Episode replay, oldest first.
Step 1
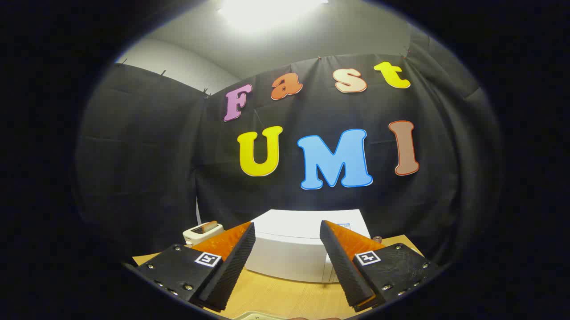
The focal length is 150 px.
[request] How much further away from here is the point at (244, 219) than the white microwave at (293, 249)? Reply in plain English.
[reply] My estimate is 500 mm.
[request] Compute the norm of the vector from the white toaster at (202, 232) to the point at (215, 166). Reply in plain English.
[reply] It's about 544 mm.
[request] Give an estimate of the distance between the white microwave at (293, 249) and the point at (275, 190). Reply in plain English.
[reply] 450 mm
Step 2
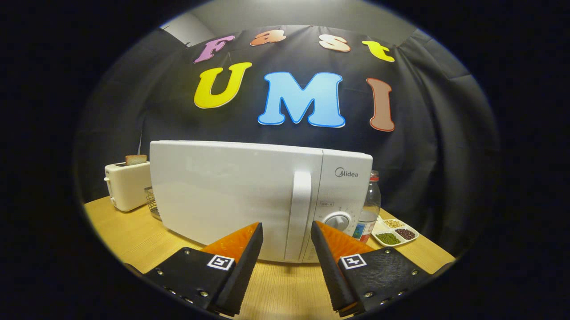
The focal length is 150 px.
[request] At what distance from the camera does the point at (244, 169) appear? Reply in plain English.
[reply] Around 173 mm.
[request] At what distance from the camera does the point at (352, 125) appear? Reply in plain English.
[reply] Maybe 512 mm.
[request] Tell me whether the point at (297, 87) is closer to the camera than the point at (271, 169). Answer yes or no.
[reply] No.
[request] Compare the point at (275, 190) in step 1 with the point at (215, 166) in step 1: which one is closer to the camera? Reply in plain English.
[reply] Closer: the point at (275, 190) in step 1
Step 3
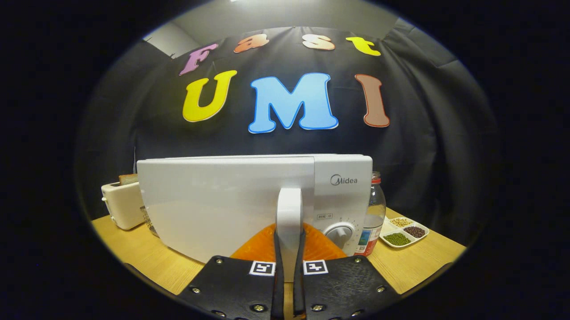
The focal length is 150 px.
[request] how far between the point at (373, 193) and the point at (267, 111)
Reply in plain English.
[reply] It comes to 481 mm.
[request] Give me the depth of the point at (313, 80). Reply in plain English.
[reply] Roughly 492 mm.
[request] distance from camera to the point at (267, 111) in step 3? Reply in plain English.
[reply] 517 mm or so.
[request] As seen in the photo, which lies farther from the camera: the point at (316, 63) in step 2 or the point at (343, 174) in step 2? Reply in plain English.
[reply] The point at (316, 63) in step 2 is farther.
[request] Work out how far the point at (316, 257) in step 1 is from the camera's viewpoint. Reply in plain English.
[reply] About 286 mm from the camera.
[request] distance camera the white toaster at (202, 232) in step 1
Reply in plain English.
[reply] Around 495 mm.
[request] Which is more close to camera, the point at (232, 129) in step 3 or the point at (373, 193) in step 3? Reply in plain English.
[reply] The point at (373, 193) in step 3, it seems.
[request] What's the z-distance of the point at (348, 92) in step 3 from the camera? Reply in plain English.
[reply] Around 487 mm.
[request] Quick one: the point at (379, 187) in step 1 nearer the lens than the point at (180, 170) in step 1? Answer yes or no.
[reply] Yes.
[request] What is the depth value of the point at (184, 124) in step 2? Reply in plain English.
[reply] 560 mm from the camera.
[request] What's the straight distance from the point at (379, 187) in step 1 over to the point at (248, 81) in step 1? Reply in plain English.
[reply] Somewhere around 1194 mm.
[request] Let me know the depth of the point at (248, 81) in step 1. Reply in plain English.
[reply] I'd estimate 928 mm.
